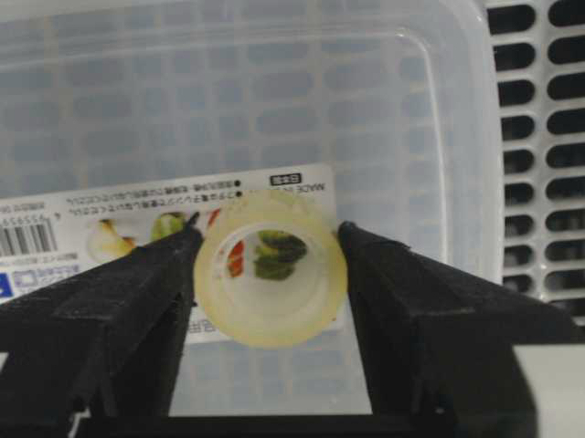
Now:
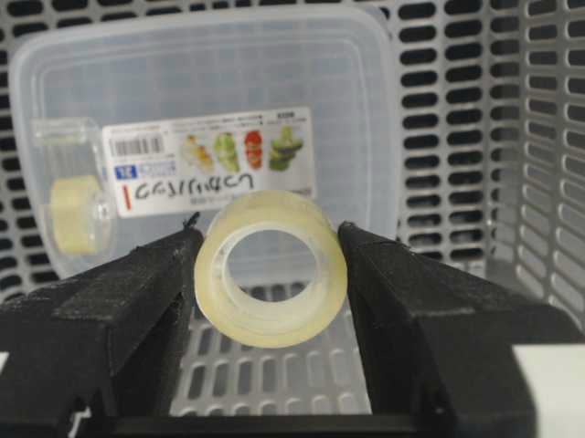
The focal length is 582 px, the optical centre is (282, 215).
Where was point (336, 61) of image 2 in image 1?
[382, 71]
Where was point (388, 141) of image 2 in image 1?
[481, 220]
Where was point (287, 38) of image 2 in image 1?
[284, 29]
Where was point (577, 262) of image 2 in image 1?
out of view
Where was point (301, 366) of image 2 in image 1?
out of view
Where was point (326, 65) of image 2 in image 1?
[362, 79]
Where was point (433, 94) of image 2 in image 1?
[530, 117]
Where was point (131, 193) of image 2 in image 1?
hidden
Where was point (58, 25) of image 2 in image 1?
out of view
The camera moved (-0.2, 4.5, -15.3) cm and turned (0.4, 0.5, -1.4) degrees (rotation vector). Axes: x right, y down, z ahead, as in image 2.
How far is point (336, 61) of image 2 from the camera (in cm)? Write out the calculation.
Same point in image 1: (382, 71)
Lens distortion: small
With the camera's turn undone = (382, 71) rotated by (-0.4, -0.5, 1.4) degrees = (380, 78)
Shift in x = 380 - 336 = 44 px
Pixels from centre = 380 - 282 = 98 px
Depth = (focal length * move right - pixels from centre * move ahead) / shift = (582 * (-0.2) - 98 * (-15.3)) / 44 = (-116.4 - (-1499.4)) / 44 = 1383 / 44 = 31.4 cm
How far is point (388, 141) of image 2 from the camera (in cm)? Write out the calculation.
Same point in image 1: (481, 220)
Lens distortion: small
With the camera's turn undone = (481, 220) rotated by (-0.4, -0.5, 1.4) degrees = (475, 229)
Shift in y = 229 - 141 = 88 px
Pixels from centre = 229 - 215 = 14 px
Depth = (focal length * move down - pixels from centre * move ahead) / shift = (582 * 4.5 - 14 * (-15.3)) / 88 = (2619 - (-214.2)) / 88 = 2833.2 / 88 = 32.2 cm
